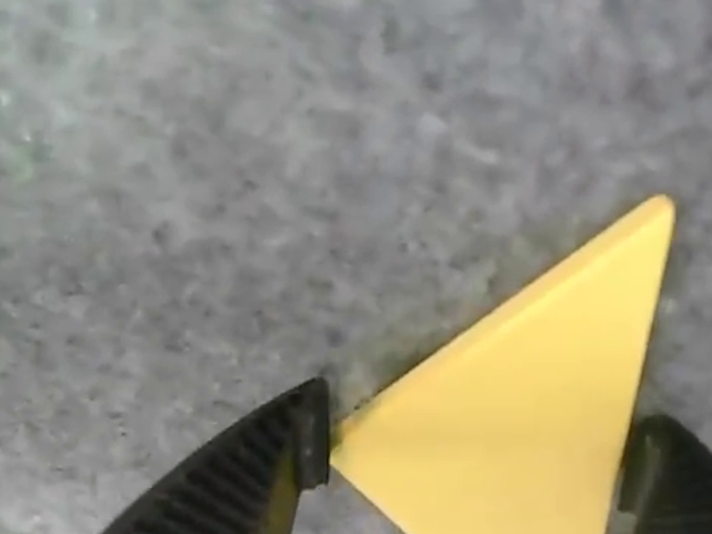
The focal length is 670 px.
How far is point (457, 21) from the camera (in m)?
0.087
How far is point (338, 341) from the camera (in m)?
0.111
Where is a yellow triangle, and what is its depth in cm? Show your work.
Position in the image: (489, 452)
Opposite edges: (400, 379), (626, 431)
Apparent size = √((626 − 400)² + (431 − 379)²) = 232 px
True size ≈ 3.5 cm
Distance = focal length × true size / apparent size = 670 × 3.5 / 232 = 10.1 cm
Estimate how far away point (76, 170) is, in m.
0.105
